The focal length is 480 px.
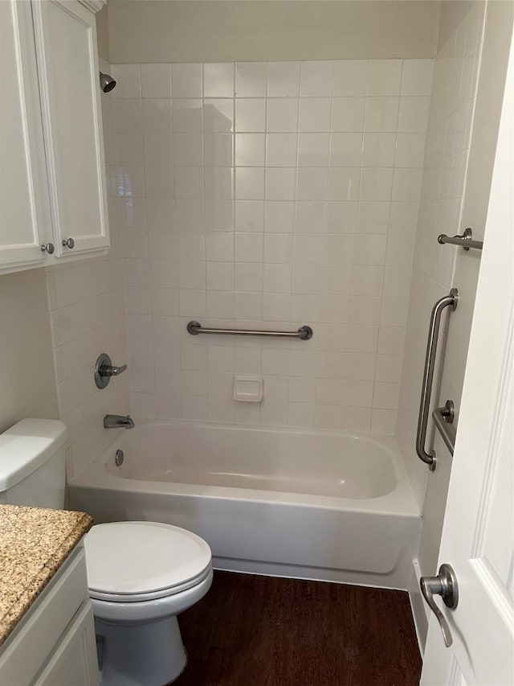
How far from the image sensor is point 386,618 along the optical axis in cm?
184

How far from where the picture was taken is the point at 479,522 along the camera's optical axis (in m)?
0.68

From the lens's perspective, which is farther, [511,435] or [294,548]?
[294,548]

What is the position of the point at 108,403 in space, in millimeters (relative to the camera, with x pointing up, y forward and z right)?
(-293, 2359, -721)

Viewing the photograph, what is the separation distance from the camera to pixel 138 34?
7.13 ft

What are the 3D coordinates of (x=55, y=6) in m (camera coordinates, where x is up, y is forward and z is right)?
(0.86, 1.24, -0.52)

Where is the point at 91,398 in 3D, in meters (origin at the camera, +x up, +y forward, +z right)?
(-0.25, 2.16, -0.74)

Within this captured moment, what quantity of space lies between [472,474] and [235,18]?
2.15 metres

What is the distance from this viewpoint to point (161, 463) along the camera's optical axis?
2619 mm

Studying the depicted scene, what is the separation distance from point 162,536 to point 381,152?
1811 millimetres

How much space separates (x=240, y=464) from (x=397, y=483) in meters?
0.87

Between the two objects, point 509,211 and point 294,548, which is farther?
point 294,548

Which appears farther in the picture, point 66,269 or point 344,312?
point 344,312

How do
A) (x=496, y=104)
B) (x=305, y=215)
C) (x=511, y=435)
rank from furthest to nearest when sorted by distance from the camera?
1. (x=305, y=215)
2. (x=496, y=104)
3. (x=511, y=435)

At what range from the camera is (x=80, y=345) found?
2037 millimetres

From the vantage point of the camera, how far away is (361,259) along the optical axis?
230 centimetres

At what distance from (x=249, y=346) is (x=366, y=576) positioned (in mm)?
1171

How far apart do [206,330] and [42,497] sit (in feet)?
3.94

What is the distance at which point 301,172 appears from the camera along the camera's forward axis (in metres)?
2.23

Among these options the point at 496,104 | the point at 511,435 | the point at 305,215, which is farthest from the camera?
the point at 305,215

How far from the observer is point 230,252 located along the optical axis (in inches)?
93.4

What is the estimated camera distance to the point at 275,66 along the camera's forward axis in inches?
83.7

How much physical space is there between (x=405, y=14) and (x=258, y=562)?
236 cm
